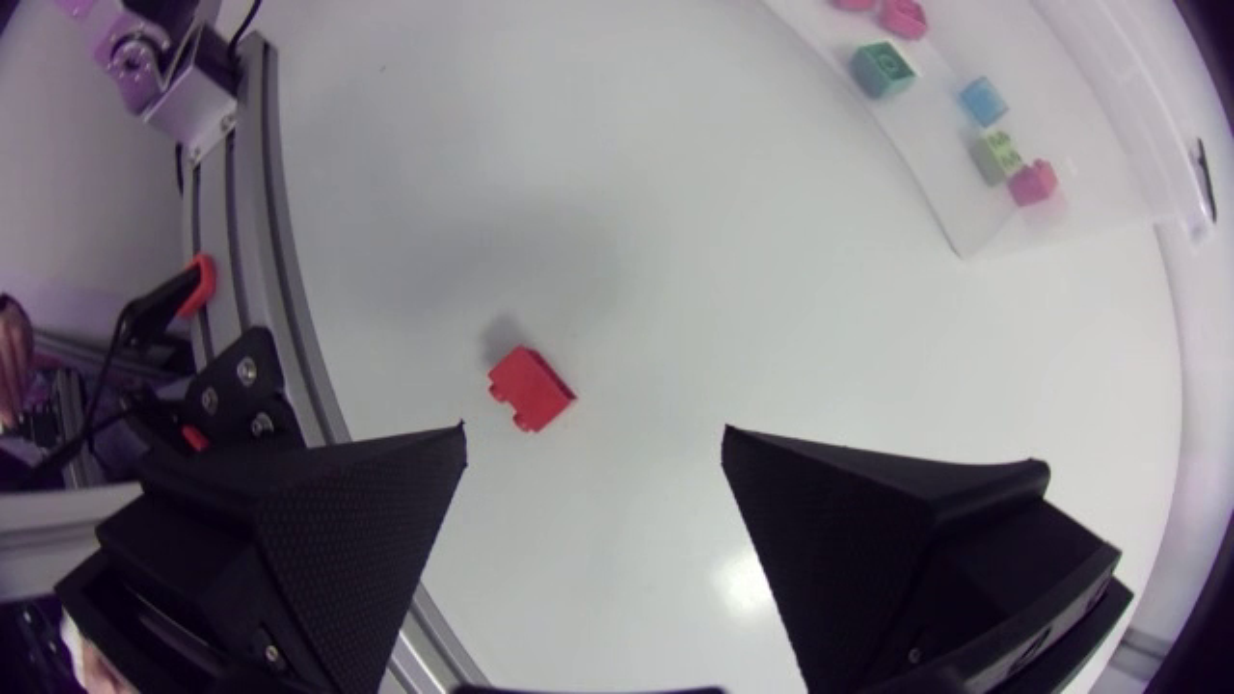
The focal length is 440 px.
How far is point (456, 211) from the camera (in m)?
0.218
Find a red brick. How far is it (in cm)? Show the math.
Location: (529, 388)
Edges: (501, 357), (554, 418)
Apparent span = sqrt((554 - 501)^2 + (418 - 357)^2) = 81 px
Real span ≈ 3.3 cm
Distance = focal length * real span / apparent span = 440 * 3.3 / 81 = 17.9 cm
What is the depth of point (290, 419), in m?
0.166
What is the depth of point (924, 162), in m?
0.206
